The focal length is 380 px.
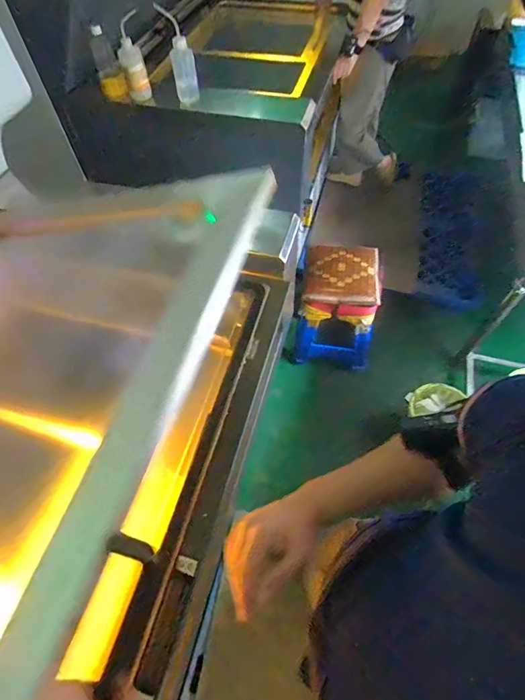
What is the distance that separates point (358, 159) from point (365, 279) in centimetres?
129.2

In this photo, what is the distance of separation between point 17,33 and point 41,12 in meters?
0.118

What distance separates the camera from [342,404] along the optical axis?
2.067 m

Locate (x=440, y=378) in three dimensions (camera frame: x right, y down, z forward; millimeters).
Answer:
(937, 150, 1995)

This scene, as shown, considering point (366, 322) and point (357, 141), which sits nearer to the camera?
point (366, 322)

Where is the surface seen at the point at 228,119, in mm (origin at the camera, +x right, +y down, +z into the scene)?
(-120, -816, 1346)

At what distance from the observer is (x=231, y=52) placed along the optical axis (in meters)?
2.199

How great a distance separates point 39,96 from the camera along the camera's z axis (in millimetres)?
1367

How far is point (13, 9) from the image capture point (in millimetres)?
1180

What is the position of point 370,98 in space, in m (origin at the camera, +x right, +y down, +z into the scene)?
(0.566, -1.321, 1.994)

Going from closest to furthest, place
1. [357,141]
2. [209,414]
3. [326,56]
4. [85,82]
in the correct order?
[209,414] < [85,82] < [326,56] < [357,141]

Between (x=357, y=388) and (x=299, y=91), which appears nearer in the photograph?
(x=299, y=91)

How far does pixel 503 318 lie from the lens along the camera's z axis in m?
1.632

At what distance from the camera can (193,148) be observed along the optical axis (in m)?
1.457

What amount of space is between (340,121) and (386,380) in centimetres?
149.0

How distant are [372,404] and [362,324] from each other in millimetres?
504

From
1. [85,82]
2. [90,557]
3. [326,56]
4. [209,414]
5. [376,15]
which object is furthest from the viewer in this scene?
[326,56]

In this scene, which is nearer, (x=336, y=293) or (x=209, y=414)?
(x=209, y=414)

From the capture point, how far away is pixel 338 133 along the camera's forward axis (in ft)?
7.521

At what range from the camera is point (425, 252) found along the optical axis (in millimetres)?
2019

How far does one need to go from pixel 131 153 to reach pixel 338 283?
95.8cm

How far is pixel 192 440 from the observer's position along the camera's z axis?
27.97 inches

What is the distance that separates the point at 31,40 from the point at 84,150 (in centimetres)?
33.5
